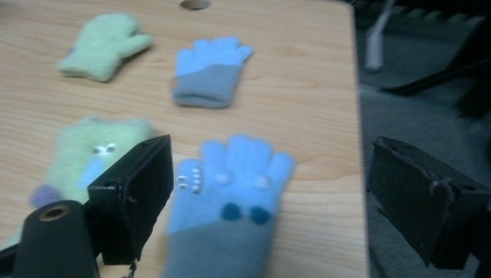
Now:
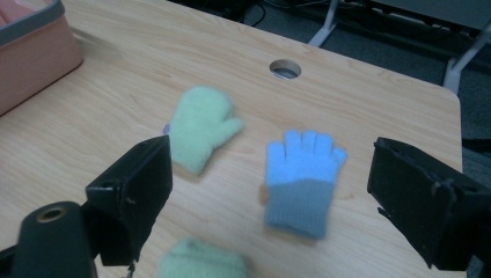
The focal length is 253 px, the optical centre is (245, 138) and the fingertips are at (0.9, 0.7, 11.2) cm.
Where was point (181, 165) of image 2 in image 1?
[85, 71]
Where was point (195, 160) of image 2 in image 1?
[99, 65]
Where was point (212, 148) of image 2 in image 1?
[119, 57]
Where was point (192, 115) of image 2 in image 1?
[97, 35]
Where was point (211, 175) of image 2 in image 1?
[121, 81]
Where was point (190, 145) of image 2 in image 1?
[94, 55]
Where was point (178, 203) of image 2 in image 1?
[86, 104]
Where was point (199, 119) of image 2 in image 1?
[104, 36]
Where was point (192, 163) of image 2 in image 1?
[97, 68]
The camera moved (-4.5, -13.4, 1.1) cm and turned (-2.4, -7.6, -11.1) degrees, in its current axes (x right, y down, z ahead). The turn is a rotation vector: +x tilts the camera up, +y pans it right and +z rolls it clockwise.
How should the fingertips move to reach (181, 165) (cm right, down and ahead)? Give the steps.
In image 1: (85, 71)
Lens distortion: small
With the camera's turn undone = (85, 71) rotated by (2.4, 7.6, 11.1) degrees = (142, 39)
Shift in y = 39 − 165 = -126 px
Pixels from centre = 39 − 138 = -99 px
Depth = (focal length × move down − pixels from centre × move ahead) ÷ shift = (253 × (-13.4) − (-99) × 1.1) ÷ (-126) = (-3390.2 − (-108.9)) ÷ (-126) = -3281.3 ÷ (-126) = 26.0 cm
Right of the camera = (x − centre x) × depth ÷ focal length = (181 − 245) × 26.0 ÷ 253 = -6.6 cm
Down from the camera = (y − centre y) × depth ÷ focal length = (165 − 138) × 26.0 ÷ 253 = 2.8 cm
Offset = (right, down, depth) − fingertips = (-6.6, 2.8, 26.0) − (0.9, 0.7, 11.2) = (-7.5, 2.1, 14.8) cm
Between the fingers? no
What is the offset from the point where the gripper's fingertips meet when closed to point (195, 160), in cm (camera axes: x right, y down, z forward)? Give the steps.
In image 1: (99, 65)
Lens distortion: small
With the camera's turn undone = (99, 65) rotated by (2.4, 7.6, 11.1) degrees = (155, 36)
Shift in y = 36 − 160 = -124 px
Pixels from centre = 36 − 138 = -102 px
Depth = (focal length × move down − pixels from centre × move ahead) ÷ shift = (253 × (-13.4) − (-102) × 1.1) ÷ (-124) = (-3390.2 − (-112.2)) ÷ (-124) = -3278 ÷ (-124) = 26.4 cm
Right of the camera = (x − centre x) × depth ÷ focal length = (195 − 245) × 26.4 ÷ 253 = -5.2 cm
Down from the camera = (y − centre y) × depth ÷ focal length = (160 − 138) × 26.4 ÷ 253 = 2.3 cm
Offset = (right, down, depth) − fingertips = (-5.2, 2.3, 26.4) − (0.9, 0.7, 11.2) = (-6.1, 1.6, 15.2) cm
Between the fingers? no
